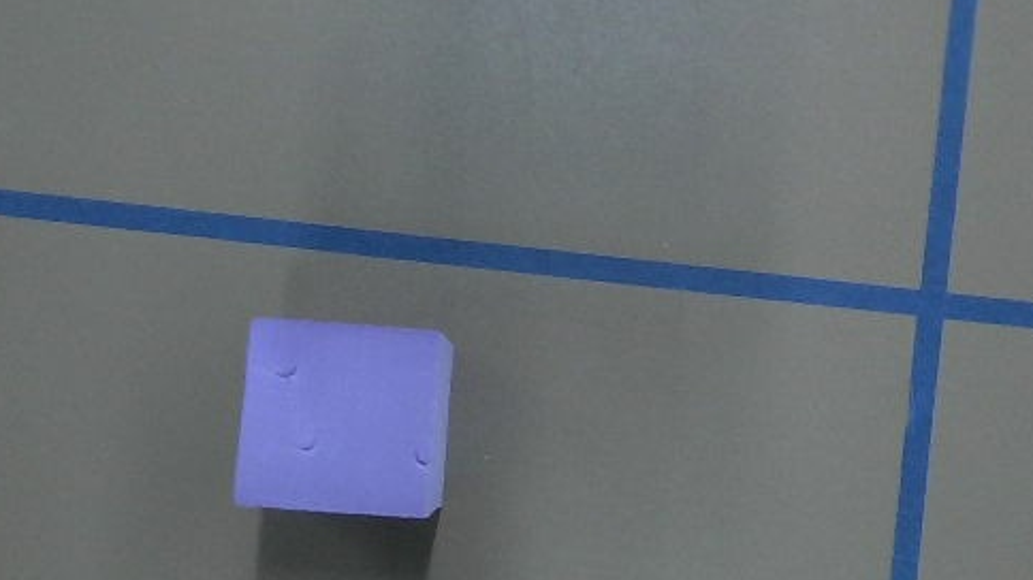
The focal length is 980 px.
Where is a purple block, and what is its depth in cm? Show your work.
Pixel: (342, 419)
Opposite edges: (336, 515), (351, 326)
Size in the image = √((351 − 336)² + (515 − 326)²) = 190 px
Real size ≈ 5.9 cm
Depth = focal length × real size ÷ size in the image = 980 × 5.9 ÷ 190 = 30.4 cm
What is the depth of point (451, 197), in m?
0.374
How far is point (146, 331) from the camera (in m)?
0.371
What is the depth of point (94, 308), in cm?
37.1
